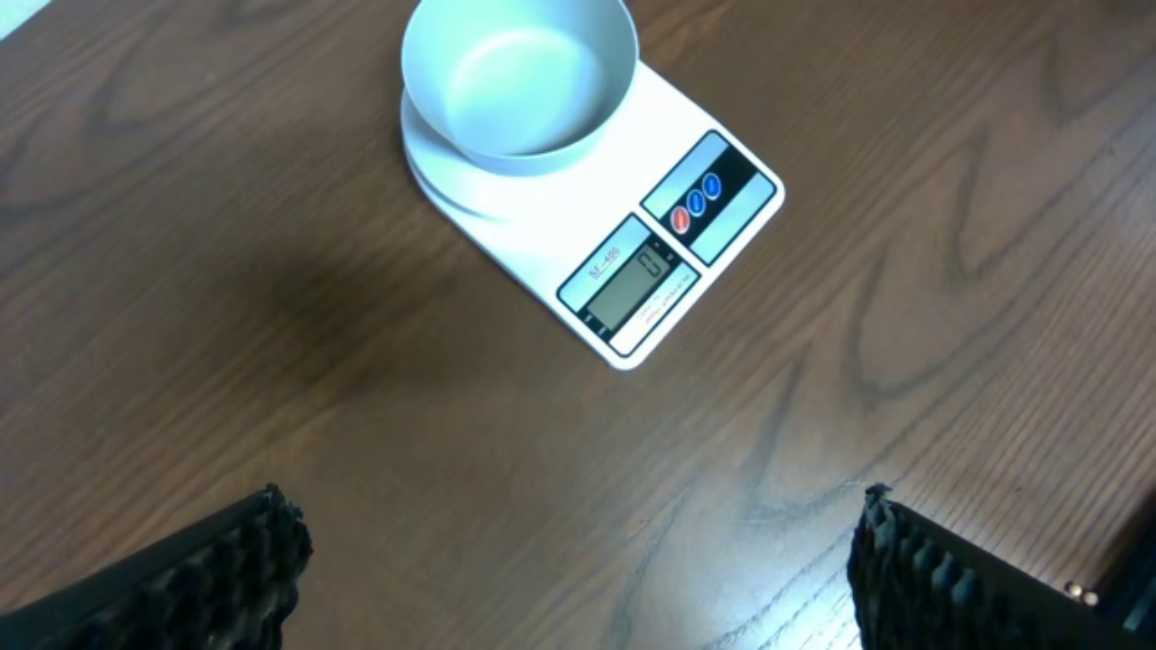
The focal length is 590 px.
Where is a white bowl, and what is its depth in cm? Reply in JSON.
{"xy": [519, 65], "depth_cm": 34.3}
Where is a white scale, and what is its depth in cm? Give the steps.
Pixel: (616, 233)
Edge pixels: (495, 259), (660, 76)
Apparent size = sqrt((660 - 495)^2 + (259 - 76)^2) = 246 px
True size: about 15.2 cm
Distance = focal length * true size / apparent size = 590 * 15.2 / 246 = 36.5 cm
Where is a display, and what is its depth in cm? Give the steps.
Pixel: (643, 271)
Edge pixels: (598, 320), (660, 254)
Apparent size = sqrt((660 - 598)^2 + (320 - 254)^2) = 91 px
True size: about 5.3 cm
Distance = focal length * true size / apparent size = 590 * 5.3 / 91 = 34.4 cm
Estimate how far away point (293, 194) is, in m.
0.37
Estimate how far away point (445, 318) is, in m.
0.35
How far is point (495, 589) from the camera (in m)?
0.32
